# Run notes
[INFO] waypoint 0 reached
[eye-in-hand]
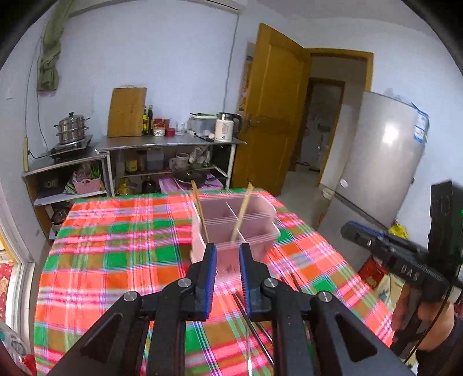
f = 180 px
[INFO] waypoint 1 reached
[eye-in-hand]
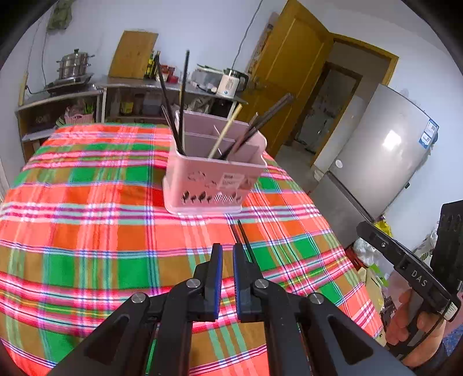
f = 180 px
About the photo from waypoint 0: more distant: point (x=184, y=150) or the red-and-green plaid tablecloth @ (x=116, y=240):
Point (x=184, y=150).
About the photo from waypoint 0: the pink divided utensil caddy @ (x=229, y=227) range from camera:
312 millimeters.
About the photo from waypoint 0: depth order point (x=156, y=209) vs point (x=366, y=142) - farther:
Point (x=366, y=142).
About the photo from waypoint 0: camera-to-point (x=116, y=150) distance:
1185 millimeters.
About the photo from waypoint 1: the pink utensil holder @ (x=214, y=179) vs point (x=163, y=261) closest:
Point (x=163, y=261).
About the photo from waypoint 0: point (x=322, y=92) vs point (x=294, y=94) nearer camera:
Point (x=294, y=94).
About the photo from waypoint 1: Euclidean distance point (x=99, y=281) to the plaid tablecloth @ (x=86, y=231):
78 millimeters.
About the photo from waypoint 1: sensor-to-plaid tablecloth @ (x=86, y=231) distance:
190 millimeters.
